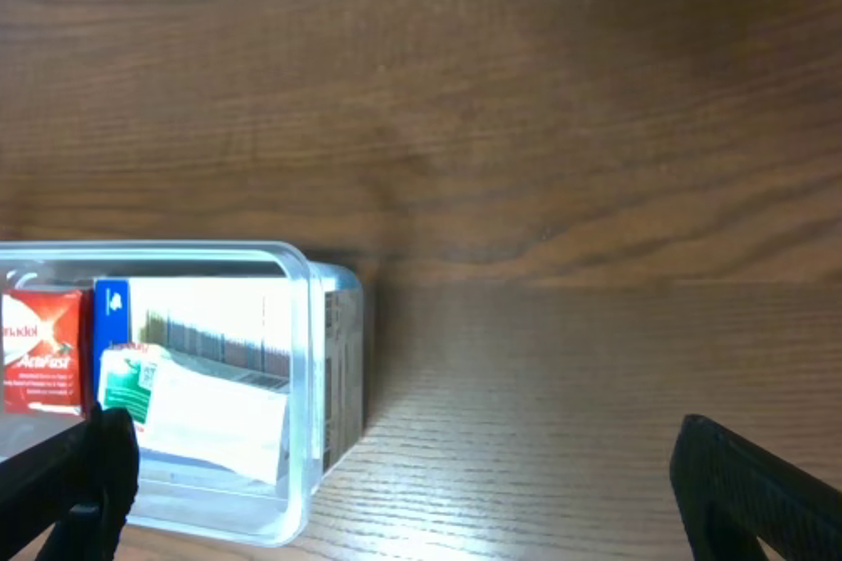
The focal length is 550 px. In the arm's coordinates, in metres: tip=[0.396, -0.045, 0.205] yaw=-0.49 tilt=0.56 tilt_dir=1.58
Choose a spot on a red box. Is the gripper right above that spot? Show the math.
Red box: at (46, 315)
Spot straight below the gripper: (517, 343)
Error right in the picture ≈ -0.276 m
Error up in the picture ≈ 0.012 m
Picture right, in the arm's axes = (cos(yaw), sin(yaw)) = (cos(-0.49), sin(-0.49)) = (0.882, -0.471)
Picture up, in the arm's axes = (-sin(yaw), cos(yaw)) = (0.471, 0.882)
Move = error right * picture right + error up * picture up = -0.276 * (0.882, -0.471) + 0.012 * (0.471, 0.882) = (-0.238, 0.141) m
Goal = tip + move = (0.396, -0.045) + (-0.238, 0.141) = (0.158, 0.096) m
Distance to move = sqrt((-0.238)^2 + 0.141^2) = 0.277 m
Lined up (within 0.02 m)? 0.277 >= 0.02, so no
